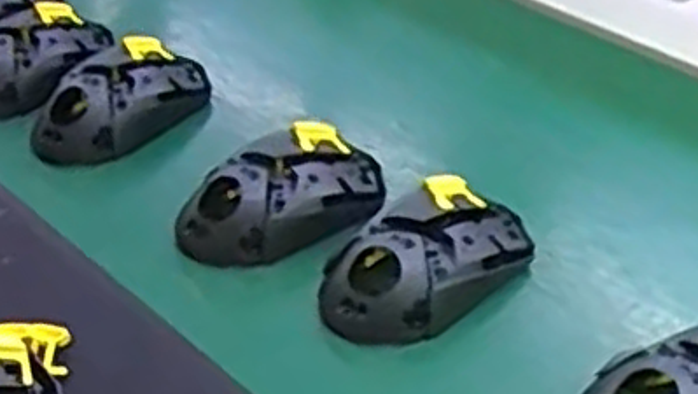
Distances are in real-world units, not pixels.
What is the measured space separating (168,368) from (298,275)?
0.100 meters

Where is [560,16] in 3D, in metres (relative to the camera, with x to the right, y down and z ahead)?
(0.134, -0.115, 0.729)

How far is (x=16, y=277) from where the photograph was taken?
0.552 meters

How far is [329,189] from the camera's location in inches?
23.23

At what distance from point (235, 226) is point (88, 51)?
7.36 inches

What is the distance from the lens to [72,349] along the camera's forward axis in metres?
0.505

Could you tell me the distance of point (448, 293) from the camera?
53.9 cm

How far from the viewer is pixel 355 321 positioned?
1.741 feet

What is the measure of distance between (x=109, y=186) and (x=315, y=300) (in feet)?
0.519

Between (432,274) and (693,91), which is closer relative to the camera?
(432,274)

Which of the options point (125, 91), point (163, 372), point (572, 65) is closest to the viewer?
point (163, 372)

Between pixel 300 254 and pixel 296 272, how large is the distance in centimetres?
1.2

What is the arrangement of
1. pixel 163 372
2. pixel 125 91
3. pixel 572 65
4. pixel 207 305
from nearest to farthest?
pixel 163 372 < pixel 207 305 < pixel 125 91 < pixel 572 65

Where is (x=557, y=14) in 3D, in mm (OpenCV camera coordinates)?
(131, -116, 728)

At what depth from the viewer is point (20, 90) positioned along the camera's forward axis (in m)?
0.665

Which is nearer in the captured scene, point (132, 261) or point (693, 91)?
point (132, 261)

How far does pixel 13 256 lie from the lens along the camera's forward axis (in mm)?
552

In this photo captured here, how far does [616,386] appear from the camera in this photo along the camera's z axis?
49.6cm

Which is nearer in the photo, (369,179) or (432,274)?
(432,274)

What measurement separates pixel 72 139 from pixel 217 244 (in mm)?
127

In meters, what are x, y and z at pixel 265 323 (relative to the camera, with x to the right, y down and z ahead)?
(-0.042, 0.063, 0.552)

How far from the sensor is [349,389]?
53.2cm

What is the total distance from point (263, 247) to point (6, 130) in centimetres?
19.4
